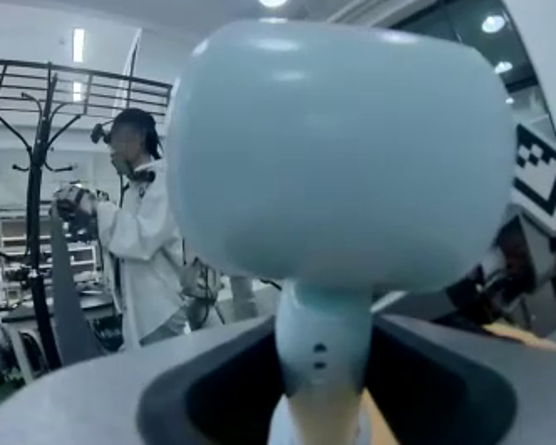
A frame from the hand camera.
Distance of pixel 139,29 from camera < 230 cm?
No
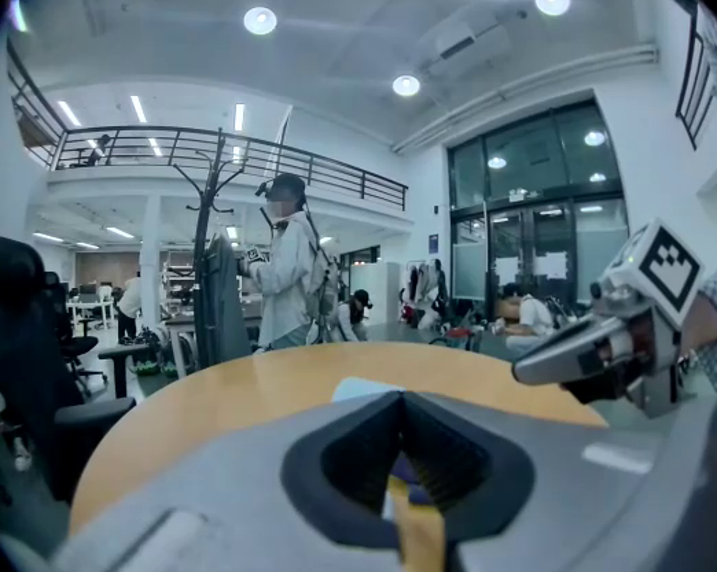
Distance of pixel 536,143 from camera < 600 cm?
Yes
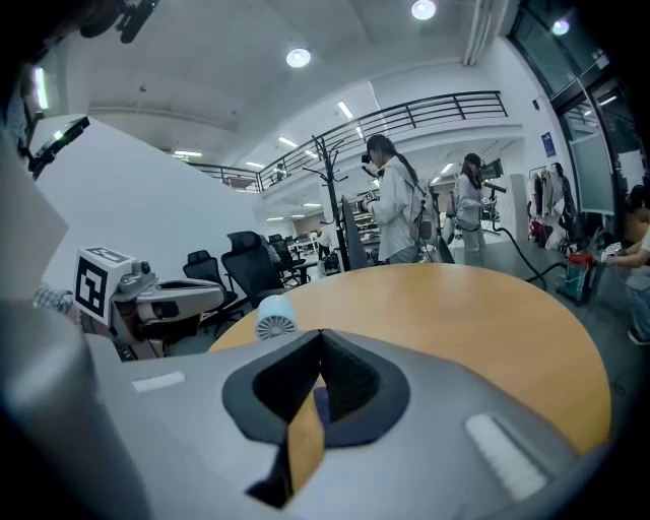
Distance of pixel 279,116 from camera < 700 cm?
Yes
